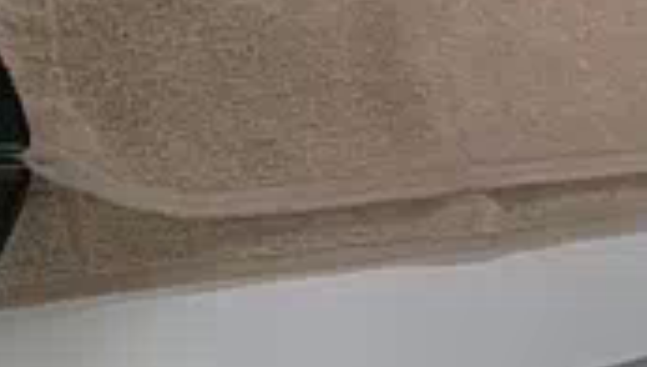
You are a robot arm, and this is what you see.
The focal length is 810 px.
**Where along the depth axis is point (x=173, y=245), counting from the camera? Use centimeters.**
25.0 centimetres

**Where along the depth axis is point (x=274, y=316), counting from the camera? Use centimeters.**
26.8 centimetres

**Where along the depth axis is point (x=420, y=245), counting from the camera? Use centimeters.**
30.0 centimetres

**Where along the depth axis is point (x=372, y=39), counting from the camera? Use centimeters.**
30.2 centimetres

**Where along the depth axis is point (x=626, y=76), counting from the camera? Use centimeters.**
37.3 centimetres

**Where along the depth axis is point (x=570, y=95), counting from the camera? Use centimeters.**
35.2 centimetres

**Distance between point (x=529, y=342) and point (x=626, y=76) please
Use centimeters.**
13.6 centimetres

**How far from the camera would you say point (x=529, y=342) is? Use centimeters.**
32.0 centimetres

